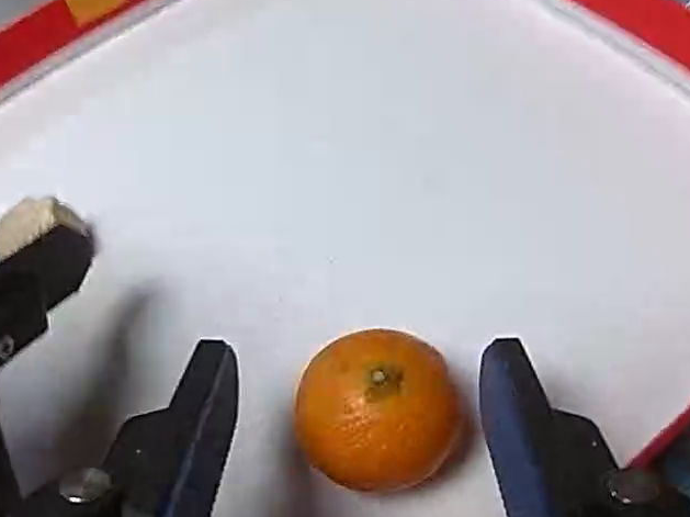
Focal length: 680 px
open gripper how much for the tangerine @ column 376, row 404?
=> I'd put it at 0.031 metres.
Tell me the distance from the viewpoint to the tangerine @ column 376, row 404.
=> Somewhere near 0.114 metres.
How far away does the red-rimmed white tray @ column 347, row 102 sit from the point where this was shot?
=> I'd estimate 0.212 metres.
